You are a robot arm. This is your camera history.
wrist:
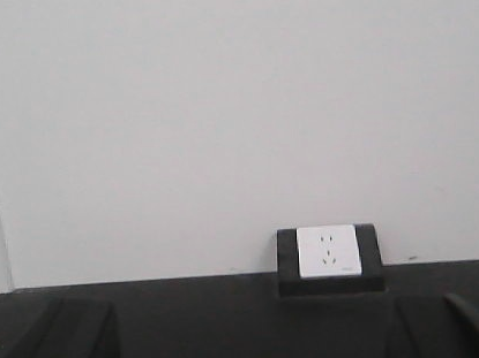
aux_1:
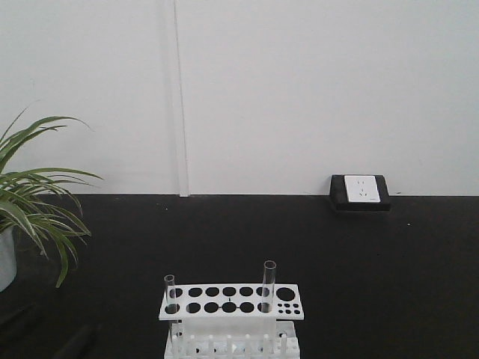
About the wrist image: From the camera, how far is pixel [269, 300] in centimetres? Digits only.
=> 79.5
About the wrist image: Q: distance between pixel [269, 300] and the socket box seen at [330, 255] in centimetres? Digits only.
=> 10.6
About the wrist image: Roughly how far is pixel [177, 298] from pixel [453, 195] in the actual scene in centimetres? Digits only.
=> 43.1
